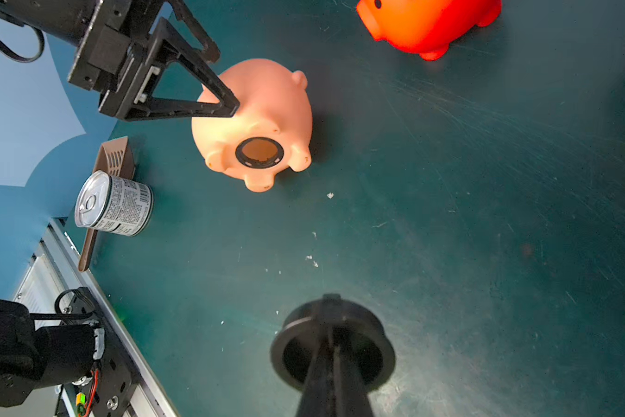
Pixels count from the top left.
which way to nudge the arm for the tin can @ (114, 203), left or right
Left, I think.
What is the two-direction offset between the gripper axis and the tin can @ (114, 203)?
You'd move 0.282m left and 0.113m down.
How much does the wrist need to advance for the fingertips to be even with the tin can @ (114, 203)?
Around 0.298m to go.
